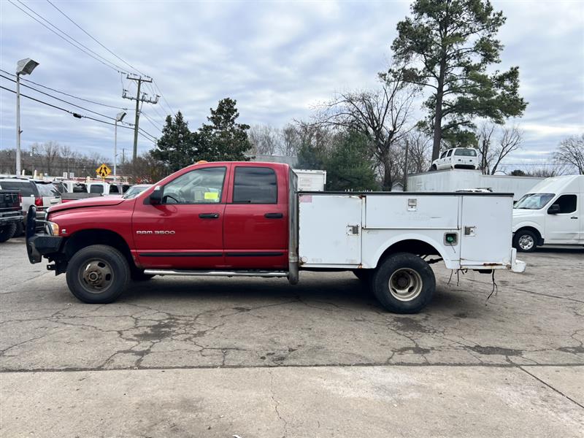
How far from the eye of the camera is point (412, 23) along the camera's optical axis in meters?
30.9

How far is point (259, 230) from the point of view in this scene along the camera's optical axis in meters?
5.90

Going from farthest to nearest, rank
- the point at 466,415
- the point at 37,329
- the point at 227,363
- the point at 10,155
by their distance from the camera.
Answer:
the point at 10,155, the point at 37,329, the point at 227,363, the point at 466,415

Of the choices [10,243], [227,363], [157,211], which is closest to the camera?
[227,363]

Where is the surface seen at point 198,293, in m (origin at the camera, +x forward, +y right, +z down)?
(6.79, -1.54, 1.21)

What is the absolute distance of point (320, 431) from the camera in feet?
9.72

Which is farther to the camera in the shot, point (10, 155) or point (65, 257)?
point (10, 155)

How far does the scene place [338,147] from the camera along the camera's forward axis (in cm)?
3241

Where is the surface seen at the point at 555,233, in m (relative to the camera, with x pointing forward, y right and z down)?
(13.46, 8.57, 0.46)

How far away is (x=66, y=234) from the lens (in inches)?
231

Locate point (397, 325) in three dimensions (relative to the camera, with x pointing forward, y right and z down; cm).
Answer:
(537, 137, 139)

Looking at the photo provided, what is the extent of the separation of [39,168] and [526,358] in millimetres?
80843

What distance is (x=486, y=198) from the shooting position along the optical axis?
18.3ft

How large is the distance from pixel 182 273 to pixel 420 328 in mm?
3338

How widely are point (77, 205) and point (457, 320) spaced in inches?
223

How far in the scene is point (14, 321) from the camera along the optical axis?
5199 millimetres

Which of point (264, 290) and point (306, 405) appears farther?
point (264, 290)

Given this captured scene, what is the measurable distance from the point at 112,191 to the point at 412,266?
21187 mm

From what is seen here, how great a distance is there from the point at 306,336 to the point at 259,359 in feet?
2.77

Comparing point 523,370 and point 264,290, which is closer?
point 523,370

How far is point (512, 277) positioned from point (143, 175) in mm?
32514

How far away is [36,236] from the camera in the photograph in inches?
234

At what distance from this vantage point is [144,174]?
35938 millimetres
